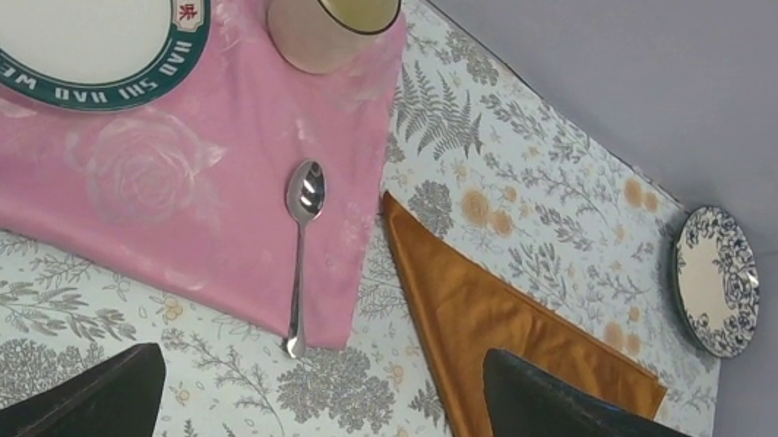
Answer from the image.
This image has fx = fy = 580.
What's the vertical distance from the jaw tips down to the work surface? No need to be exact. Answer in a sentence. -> The tips are 31 cm up.
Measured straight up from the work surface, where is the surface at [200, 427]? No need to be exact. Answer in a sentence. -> Its height is 0 cm.
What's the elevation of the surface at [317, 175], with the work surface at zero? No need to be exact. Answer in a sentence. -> It's 2 cm up.
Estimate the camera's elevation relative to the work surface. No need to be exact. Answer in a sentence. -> The camera is at 44 cm.
